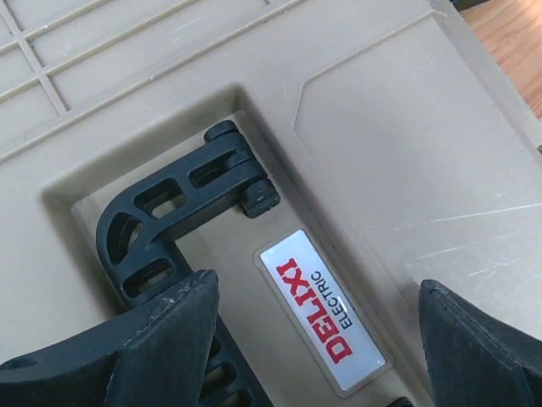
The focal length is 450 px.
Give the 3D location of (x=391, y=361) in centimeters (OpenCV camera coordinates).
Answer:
(4.0, 5.3, 14.5)

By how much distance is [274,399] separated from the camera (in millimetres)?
144

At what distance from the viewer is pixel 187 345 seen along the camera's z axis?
0.394ft

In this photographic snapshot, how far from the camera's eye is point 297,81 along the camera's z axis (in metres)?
0.15

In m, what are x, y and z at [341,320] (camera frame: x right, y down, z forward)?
(0.024, 0.040, 0.149)

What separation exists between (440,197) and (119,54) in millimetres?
117

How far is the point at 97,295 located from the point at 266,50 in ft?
0.32

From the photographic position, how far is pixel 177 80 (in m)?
0.15

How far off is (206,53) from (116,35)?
3.0 centimetres

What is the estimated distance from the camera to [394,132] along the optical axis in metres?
0.15

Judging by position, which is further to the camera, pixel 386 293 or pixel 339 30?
pixel 339 30

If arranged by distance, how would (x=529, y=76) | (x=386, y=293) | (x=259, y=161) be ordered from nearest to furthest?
(x=386, y=293) < (x=259, y=161) < (x=529, y=76)

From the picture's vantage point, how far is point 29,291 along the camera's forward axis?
0.14m

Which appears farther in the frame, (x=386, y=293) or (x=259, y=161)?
(x=259, y=161)

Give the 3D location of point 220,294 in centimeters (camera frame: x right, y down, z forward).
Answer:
(-1.7, 3.0, 15.2)

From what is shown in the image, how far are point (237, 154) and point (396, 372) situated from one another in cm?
8.9

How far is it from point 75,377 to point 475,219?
4.85 inches

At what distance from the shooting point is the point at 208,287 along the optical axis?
141 mm

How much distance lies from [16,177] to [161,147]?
45 mm

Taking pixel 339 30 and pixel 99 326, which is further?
pixel 339 30

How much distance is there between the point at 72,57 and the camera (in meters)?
0.16

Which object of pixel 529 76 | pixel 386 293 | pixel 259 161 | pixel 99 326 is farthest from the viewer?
pixel 529 76

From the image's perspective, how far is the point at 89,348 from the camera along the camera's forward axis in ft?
0.28
